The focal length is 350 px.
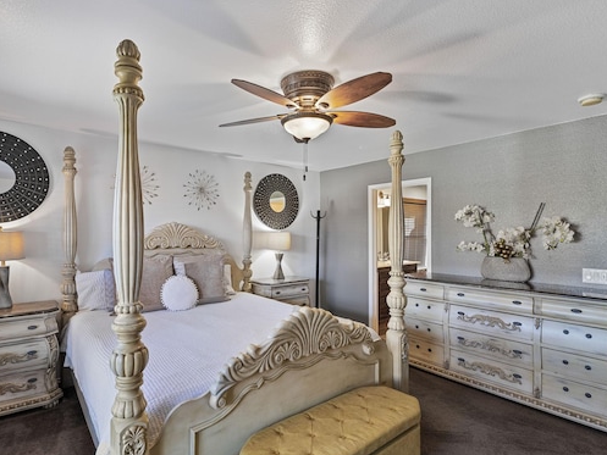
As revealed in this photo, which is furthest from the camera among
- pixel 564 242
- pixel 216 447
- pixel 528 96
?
pixel 564 242

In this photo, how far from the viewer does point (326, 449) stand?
1599mm

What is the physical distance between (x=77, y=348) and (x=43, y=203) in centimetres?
148

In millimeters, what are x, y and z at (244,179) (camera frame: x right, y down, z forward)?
(-773, -610, 4479)

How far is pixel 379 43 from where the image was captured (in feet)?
6.04

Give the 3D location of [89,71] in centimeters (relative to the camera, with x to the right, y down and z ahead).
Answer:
(-128, -94, 201)

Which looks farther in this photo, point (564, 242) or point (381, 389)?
point (564, 242)

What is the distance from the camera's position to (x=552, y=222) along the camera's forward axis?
10.8 feet

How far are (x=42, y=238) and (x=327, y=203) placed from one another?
12.0 feet

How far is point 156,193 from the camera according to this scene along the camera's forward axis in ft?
12.3

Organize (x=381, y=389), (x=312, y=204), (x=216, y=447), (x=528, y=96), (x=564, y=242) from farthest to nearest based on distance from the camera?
(x=312, y=204), (x=564, y=242), (x=528, y=96), (x=381, y=389), (x=216, y=447)

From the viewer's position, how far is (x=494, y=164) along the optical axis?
146 inches

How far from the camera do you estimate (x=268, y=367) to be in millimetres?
1798

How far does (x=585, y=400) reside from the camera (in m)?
2.76

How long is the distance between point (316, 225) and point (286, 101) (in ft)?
11.3

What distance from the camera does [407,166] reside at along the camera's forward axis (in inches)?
176

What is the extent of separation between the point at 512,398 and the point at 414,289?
3.95 feet

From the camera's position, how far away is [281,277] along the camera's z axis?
461cm

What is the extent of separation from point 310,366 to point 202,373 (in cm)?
63

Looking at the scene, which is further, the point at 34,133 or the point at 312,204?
the point at 312,204

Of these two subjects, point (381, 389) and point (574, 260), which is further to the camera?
point (574, 260)

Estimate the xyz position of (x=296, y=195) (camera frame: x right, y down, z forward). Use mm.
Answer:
(-133, -466, 5226)

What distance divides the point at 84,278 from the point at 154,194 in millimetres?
1167
